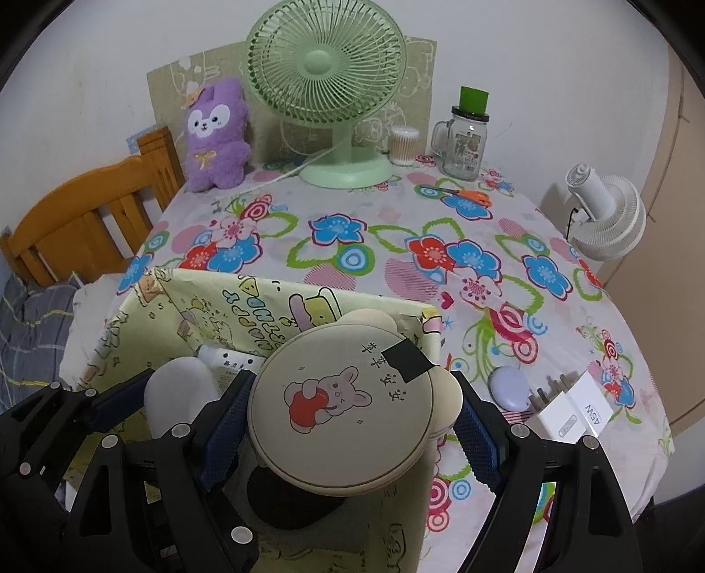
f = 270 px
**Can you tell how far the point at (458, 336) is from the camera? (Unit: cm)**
23.5cm

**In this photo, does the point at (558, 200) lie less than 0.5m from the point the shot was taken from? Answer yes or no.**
no

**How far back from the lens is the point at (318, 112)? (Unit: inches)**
12.4in

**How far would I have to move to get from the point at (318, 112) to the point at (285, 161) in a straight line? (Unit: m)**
0.232m

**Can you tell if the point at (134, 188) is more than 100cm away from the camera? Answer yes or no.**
no

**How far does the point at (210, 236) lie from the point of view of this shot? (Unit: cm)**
34.5cm

